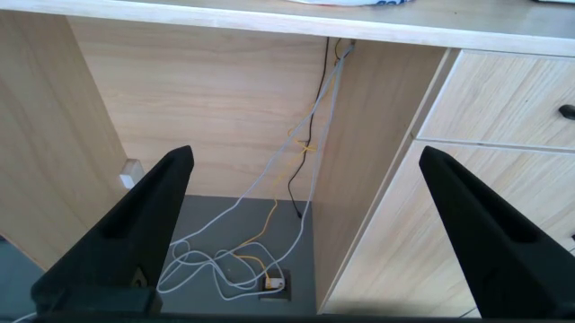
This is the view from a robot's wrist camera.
Tell me which of the point at [534, 18] and the point at [50, 236] is more distant from the lens.
The point at [50, 236].

In terms of distance to the camera, which is greater: the point at [482, 94] or the point at [377, 240]?
The point at [377, 240].

For the log: distance between the point at [50, 236] and the point at [377, 240]?
About 31.5 inches.

how far the point at [482, 94] from the point at [175, 14]
About 12.5 inches.

Guess how far the point at [175, 14] is from the lens.
About 10.4 inches.

How much distance lies between the point at [233, 186] and the point at [534, 18], point to point?
About 42.7 inches.

From where the camera sits, does the point at [92, 30] lie nearer than the point at [233, 186]?
Yes.

